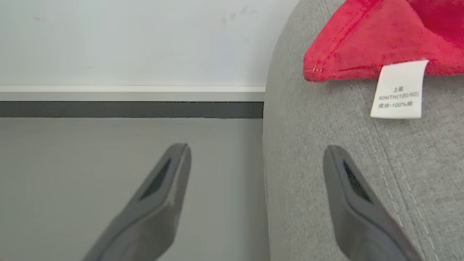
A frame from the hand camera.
Does moving the small white label tag at x=399, y=87 to the image centre require decreasing its x-coordinate? Answer in JSON.
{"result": "yes"}
Panning which way, left or right, would be sensible if you want the small white label tag at x=399, y=87 centred in the shot? Answer in JSON.
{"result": "right"}
